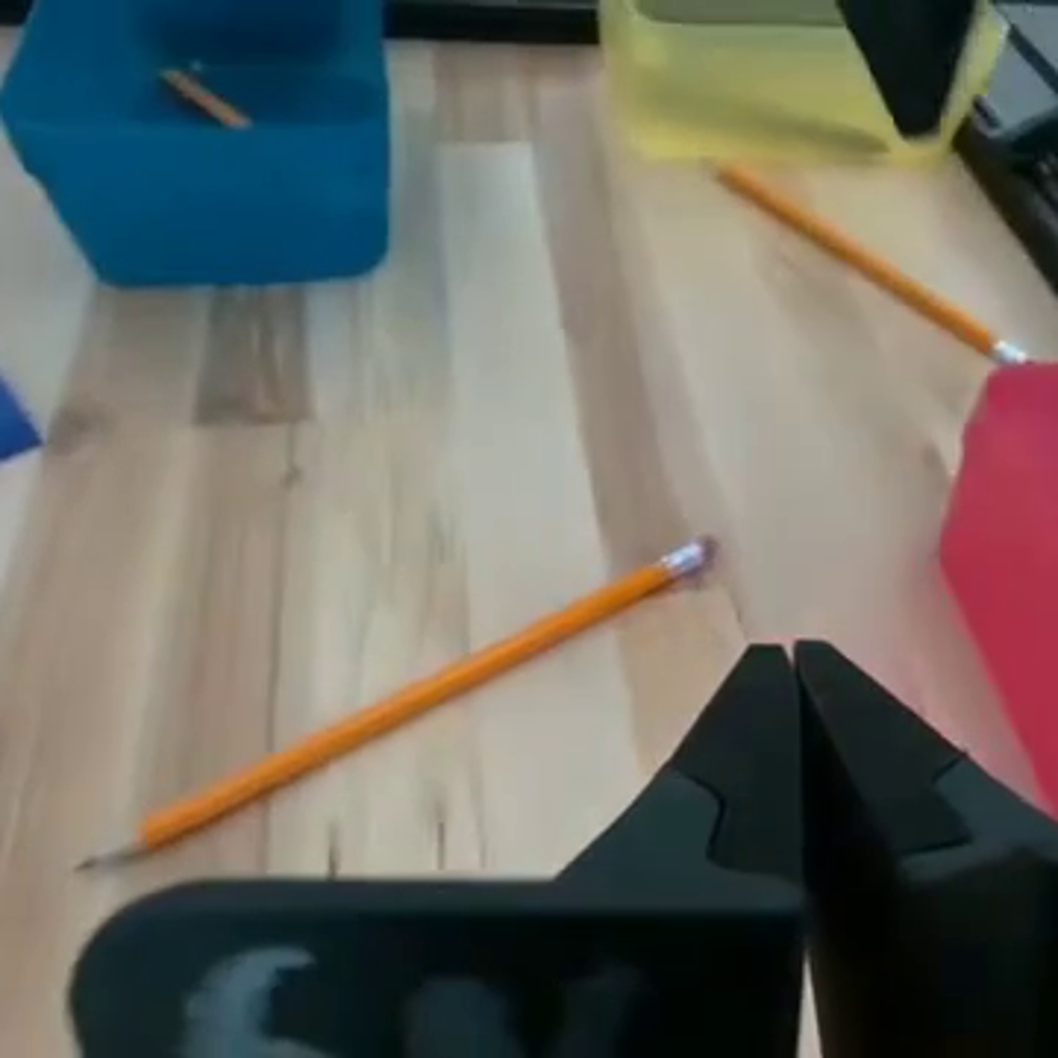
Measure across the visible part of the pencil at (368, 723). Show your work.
Actual size ≈ 18.9 cm
Edge pixels: (81, 868), (713, 549)
Size in the image = √((713 − 81)² + (868 − 549)²) = 708 px
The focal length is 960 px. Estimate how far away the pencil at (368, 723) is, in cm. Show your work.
Depth = focal length × actual size / size in the image = 960 × 18.9 / 708 = 25.6 cm
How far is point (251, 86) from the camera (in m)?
0.455
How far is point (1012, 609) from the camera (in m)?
0.276
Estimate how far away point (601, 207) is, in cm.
43.1
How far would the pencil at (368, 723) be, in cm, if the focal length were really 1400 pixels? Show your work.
Depth = focal length × actual size / size in the image = 1400 × 18.9 / 708 = 37.4 cm
